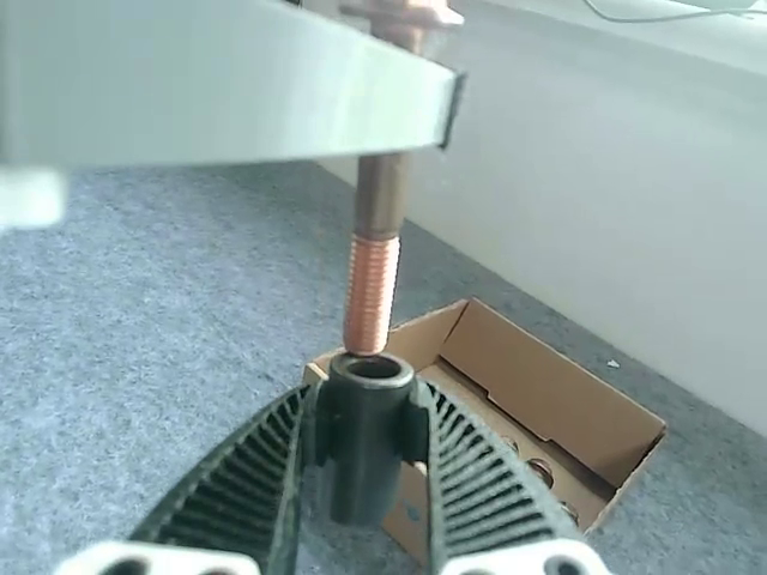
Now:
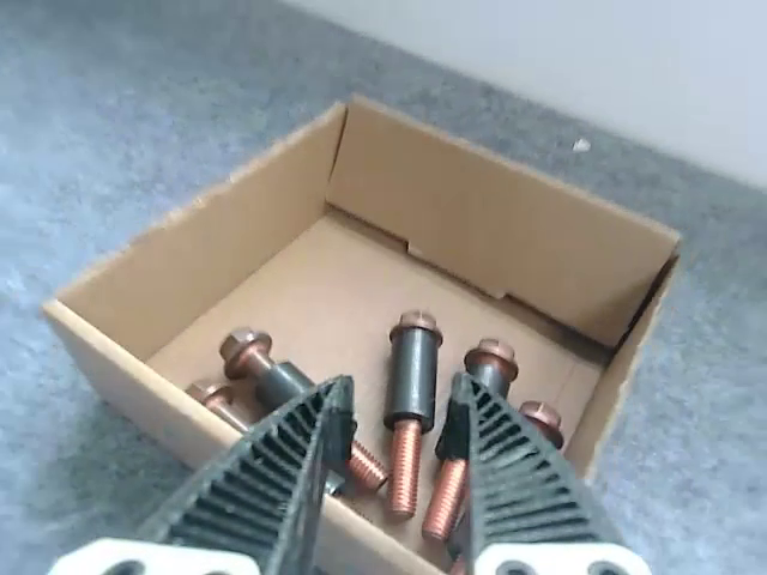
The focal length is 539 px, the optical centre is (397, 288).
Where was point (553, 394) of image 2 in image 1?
[576, 506]
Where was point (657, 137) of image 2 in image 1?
[669, 370]
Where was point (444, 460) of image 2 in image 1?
hidden
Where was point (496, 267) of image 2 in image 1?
[546, 420]
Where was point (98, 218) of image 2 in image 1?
[296, 331]
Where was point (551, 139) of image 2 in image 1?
[592, 354]
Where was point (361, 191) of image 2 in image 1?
[464, 353]
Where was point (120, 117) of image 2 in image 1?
[311, 275]
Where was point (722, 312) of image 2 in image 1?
[699, 493]
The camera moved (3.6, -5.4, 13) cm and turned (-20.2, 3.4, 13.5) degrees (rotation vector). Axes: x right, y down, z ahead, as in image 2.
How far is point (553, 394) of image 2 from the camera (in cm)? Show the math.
In image 1: (576, 506)
Lens distortion: small
Without the rotation = (576, 506) rotated by (20.2, -3.4, -13.5) degrees = (552, 265)
Shift in y = 265 − 394 = -129 px
Pixels from centre = 265 − 288 = -23 px
Depth = (focal length × move down − pixels from centre × move ahead) ÷ shift = (539 × (-5.4) − (-23) × 13) ÷ (-129) = (-2910.6 − (-299)) ÷ (-129) = -2611.6 ÷ (-129) = 20.2 cm
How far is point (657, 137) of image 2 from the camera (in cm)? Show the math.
In image 1: (669, 370)
Lens distortion: small
Without the rotation = (669, 370) rotated by (20.2, -3.4, -13.5) degrees = (626, 117)
Shift in x = 626 − 657 = -31 px
Pixels from centre = 626 − 397 = 229 px
Depth = (focal length × move right − pixels from centre × move ahead) ÷ shift = (539 × 3.6 − 229 × 13) ÷ (-31) = (1940.4 − 2977) ÷ (-31) = -1036.6 ÷ (-31) = 33.4 cm
